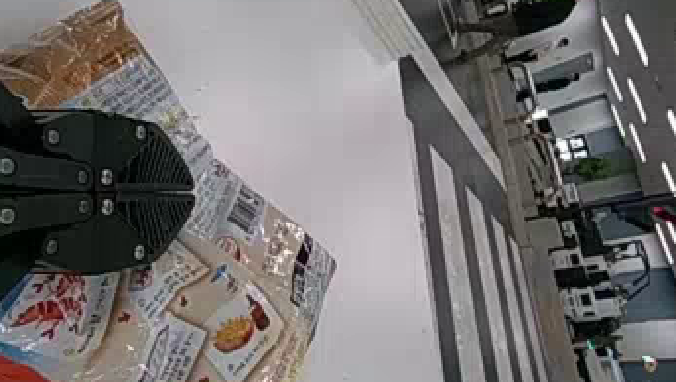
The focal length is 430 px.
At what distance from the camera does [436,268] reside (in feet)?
9.50

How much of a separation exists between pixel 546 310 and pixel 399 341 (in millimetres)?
6717

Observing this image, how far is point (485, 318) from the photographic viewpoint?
364.4 centimetres

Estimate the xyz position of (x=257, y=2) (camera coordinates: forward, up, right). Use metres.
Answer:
(0.391, 0.174, -0.075)

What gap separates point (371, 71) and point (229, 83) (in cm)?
30.6

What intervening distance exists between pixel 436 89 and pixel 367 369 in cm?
414.8

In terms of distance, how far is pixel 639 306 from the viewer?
37.777 feet

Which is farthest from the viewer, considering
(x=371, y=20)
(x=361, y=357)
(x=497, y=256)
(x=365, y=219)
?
(x=497, y=256)

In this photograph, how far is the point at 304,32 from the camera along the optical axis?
1.487ft

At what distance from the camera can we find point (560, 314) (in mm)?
7072

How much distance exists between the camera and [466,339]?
10.015ft

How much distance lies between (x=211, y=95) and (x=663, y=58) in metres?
8.92

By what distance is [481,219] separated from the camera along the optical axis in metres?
4.49

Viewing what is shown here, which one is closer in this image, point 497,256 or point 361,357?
point 361,357

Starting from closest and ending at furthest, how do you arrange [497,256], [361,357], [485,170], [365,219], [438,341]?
[361,357] < [365,219] < [438,341] < [497,256] < [485,170]

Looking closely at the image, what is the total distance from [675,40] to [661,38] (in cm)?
57.4

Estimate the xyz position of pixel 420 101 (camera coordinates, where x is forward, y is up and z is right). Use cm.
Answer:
(365.4, 76.3, 69.9)

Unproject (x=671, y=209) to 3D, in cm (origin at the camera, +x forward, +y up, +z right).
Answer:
(541.0, -23.3, 414.4)

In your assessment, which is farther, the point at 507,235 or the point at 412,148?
the point at 507,235

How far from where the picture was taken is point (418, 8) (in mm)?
4566

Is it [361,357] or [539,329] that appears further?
[539,329]

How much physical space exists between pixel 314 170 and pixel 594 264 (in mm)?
9897

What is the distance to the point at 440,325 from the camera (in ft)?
8.83
